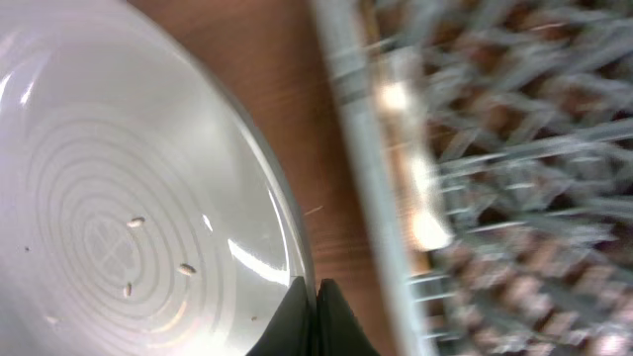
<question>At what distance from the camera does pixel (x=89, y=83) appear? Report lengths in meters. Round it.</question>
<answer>About 0.12 m from the camera.</answer>
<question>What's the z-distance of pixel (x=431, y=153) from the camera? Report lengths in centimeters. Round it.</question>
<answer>It's about 26 cm away.</answer>
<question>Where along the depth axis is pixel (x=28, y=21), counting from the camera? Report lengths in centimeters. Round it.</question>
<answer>Somewhere near 11 cm.</answer>
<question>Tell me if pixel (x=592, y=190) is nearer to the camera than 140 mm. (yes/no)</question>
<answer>no</answer>
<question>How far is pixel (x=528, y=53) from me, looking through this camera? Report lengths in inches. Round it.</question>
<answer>10 in or so.</answer>
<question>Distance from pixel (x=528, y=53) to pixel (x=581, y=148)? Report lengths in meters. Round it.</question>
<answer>Straight line: 0.08 m.</answer>
